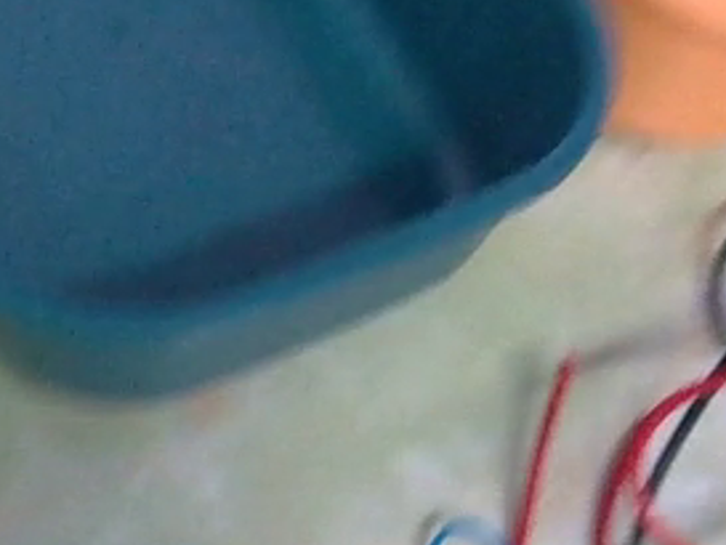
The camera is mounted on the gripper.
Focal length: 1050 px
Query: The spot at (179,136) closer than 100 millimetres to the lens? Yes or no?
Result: no
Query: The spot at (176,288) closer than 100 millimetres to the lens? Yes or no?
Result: no
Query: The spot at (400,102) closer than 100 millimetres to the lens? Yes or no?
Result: no
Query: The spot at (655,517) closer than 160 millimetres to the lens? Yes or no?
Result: no
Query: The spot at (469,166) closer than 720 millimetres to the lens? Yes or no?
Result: yes
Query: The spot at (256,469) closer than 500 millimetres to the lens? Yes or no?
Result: yes
